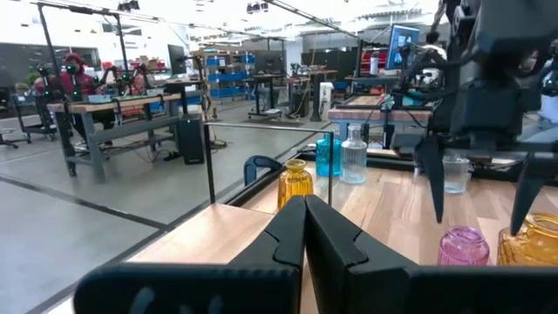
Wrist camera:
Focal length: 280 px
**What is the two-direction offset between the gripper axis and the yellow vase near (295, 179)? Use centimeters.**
The sideways and vertical offset from the gripper's axis to the yellow vase near (295, 179) is 1.1 centimeters to the right and 12.9 centimeters down.

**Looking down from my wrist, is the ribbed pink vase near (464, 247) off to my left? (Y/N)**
N

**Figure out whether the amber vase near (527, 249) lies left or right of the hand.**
From what I can see, right.

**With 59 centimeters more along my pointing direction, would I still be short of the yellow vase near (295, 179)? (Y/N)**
N

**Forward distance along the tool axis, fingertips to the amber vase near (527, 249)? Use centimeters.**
I'd say 13.3 centimeters.

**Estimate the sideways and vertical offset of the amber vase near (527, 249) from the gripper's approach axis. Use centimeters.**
The alignment correction needed for the amber vase near (527, 249) in the gripper's frame is 23.3 centimeters to the right and 12.2 centimeters down.

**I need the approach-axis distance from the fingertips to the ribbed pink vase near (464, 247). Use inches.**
It's 5.8 inches.

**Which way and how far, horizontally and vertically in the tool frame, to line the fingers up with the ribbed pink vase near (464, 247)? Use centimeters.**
It's 18.0 centimeters to the right and 12.9 centimeters down.

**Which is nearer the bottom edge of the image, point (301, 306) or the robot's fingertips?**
Point (301, 306) is nearer the bottom of the image than the robot's fingertips.

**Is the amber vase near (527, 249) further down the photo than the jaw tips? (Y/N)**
Y.

